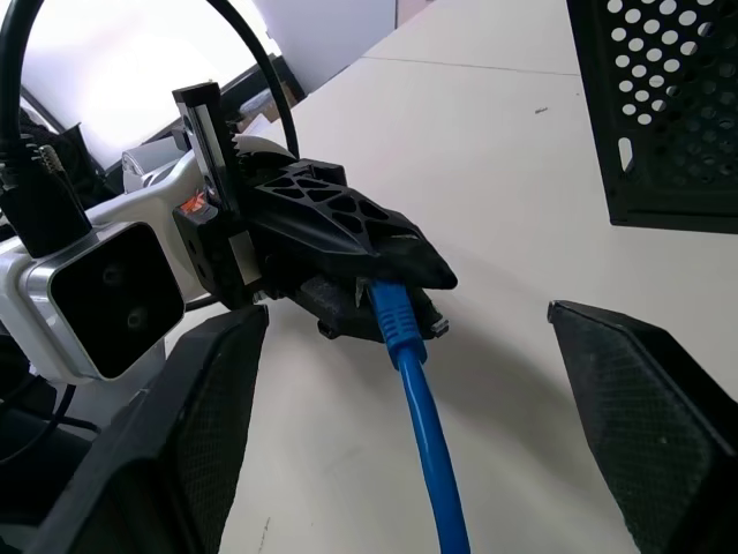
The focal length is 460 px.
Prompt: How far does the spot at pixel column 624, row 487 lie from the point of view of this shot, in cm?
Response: About 7.4cm

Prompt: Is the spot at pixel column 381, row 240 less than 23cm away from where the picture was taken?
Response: Yes

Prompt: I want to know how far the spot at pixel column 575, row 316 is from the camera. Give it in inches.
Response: About 3.6in

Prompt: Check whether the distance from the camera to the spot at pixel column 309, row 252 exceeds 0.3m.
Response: No

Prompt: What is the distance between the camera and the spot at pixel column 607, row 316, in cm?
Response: About 8.4cm

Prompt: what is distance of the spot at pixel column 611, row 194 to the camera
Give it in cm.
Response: About 22.7cm

